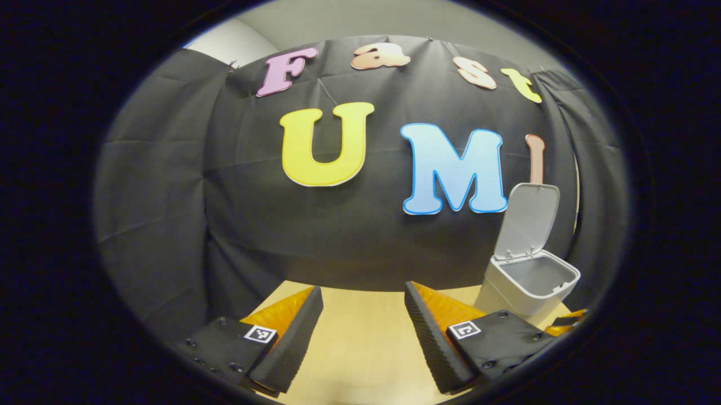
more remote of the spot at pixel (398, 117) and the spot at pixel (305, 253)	the spot at pixel (305, 253)
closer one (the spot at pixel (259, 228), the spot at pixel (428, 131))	the spot at pixel (428, 131)
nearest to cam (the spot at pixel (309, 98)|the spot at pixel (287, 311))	the spot at pixel (287, 311)
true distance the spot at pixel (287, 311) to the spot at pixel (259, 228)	68.8 centimeters
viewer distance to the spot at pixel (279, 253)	67.0 centimeters
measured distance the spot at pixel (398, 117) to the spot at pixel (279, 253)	74.9 centimeters
